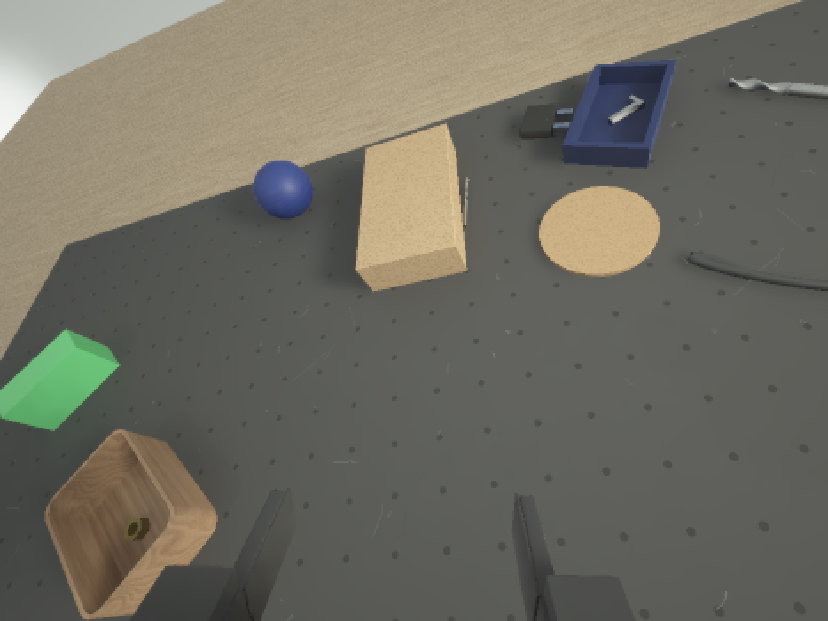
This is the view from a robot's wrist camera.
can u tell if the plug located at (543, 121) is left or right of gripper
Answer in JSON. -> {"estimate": "right"}
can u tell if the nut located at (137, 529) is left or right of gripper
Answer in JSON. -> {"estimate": "left"}
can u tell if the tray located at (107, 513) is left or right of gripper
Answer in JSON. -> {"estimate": "left"}
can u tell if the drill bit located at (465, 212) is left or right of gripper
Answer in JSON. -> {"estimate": "right"}
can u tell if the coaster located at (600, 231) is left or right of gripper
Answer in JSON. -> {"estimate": "right"}
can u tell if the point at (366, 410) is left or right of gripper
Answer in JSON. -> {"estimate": "left"}
